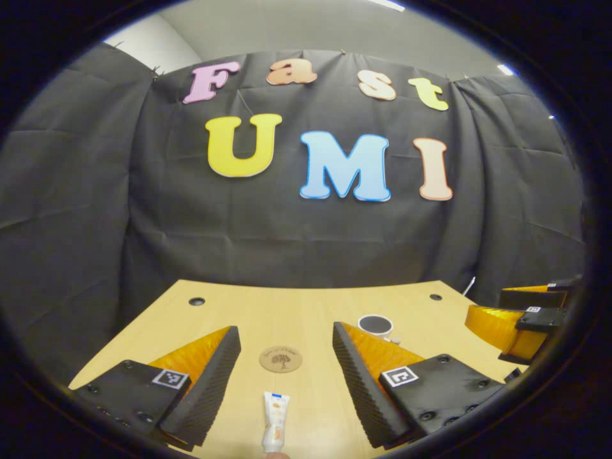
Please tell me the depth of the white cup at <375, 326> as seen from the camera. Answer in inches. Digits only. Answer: 16.7
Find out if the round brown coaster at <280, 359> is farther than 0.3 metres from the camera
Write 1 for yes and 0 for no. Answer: 1
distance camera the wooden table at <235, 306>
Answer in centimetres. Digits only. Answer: 62.2
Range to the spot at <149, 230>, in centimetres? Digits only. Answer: 84.5
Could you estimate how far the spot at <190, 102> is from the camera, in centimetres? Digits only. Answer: 78.3
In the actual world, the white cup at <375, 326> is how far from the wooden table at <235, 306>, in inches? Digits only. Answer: 18.0
